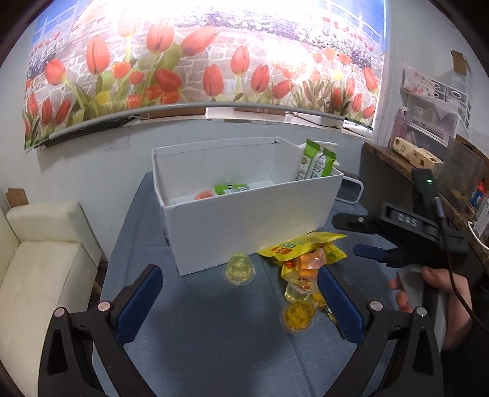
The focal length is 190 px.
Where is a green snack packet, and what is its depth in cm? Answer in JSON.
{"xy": [218, 188], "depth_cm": 41.3}
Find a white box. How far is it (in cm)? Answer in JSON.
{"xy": [279, 210], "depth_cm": 25.2}
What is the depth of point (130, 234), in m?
0.294
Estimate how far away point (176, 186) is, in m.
0.379
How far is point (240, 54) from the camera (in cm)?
39.9
